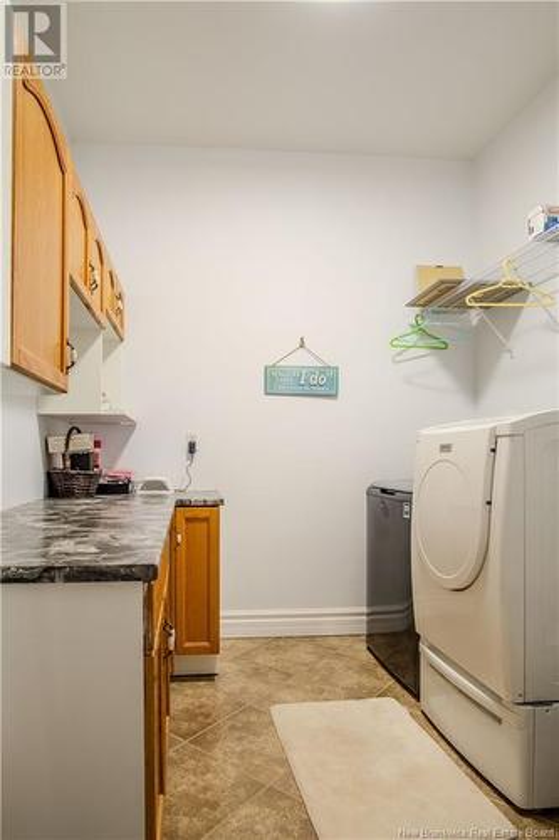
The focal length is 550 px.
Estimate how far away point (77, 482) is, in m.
2.504
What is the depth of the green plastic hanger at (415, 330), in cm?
335.5
